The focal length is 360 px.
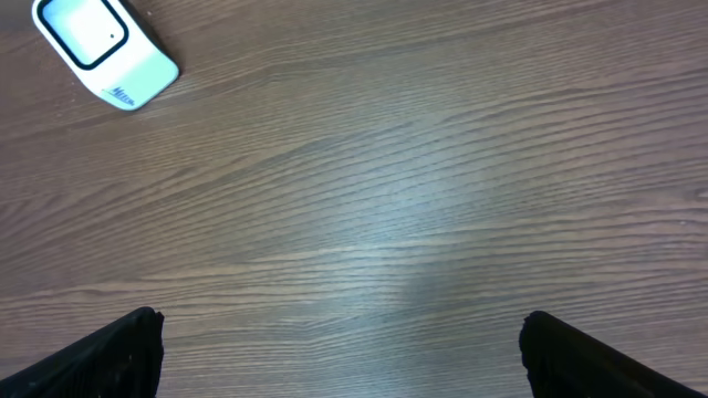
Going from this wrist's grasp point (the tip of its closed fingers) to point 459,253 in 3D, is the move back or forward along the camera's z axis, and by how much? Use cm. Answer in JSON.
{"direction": "forward", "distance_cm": 26.4}

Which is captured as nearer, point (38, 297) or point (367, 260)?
point (367, 260)

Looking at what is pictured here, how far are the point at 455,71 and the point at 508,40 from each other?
0.208ft

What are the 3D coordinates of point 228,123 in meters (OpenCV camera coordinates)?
(-0.145, -0.088, 0.424)

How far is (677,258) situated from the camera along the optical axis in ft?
1.064

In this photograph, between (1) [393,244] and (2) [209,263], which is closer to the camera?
(1) [393,244]

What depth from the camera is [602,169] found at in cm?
34.5

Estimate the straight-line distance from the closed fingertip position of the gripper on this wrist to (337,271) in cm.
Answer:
28.8

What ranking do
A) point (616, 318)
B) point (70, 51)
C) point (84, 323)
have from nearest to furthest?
point (616, 318), point (70, 51), point (84, 323)

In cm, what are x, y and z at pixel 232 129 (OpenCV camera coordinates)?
(-13.9, -8.0, 42.2)

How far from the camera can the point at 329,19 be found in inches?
16.44

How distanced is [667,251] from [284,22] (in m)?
0.463

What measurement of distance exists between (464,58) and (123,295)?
47.4 cm

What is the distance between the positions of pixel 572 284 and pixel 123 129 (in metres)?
0.537

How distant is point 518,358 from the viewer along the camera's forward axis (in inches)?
13.29

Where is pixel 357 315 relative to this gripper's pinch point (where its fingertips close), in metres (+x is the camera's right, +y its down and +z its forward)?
(0.007, 0.087, 0.275)

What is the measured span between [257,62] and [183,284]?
27.4 cm

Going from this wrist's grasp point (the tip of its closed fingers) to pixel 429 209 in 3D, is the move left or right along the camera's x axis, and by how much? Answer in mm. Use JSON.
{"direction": "right", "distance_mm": 81}

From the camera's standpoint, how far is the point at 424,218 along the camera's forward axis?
1.213 feet

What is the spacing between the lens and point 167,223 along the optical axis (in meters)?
0.422

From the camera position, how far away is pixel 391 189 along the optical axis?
380 mm

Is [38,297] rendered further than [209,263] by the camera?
Yes

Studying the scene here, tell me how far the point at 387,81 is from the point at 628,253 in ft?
0.955

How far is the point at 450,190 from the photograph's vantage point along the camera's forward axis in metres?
0.369

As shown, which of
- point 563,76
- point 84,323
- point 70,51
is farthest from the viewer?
point 84,323

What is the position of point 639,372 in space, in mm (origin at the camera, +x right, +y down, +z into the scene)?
(51, 31, 63)

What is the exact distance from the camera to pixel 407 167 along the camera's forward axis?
0.379 metres
